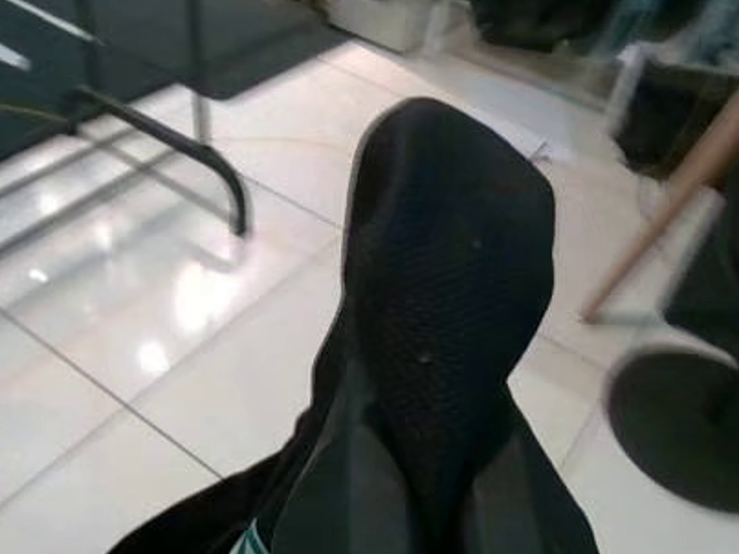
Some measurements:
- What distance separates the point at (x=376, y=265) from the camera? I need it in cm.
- It's about 8.3 cm away.
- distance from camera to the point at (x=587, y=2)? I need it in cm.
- I'd estimate 24.2 cm.
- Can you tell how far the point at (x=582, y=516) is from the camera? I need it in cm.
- It's about 7.1 cm away.
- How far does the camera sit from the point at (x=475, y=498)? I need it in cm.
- Looks like 6.7 cm.
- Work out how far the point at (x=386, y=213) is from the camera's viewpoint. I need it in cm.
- Somewhere near 8.8 cm.
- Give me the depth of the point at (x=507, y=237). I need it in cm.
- It's roughly 8.6 cm from the lens.
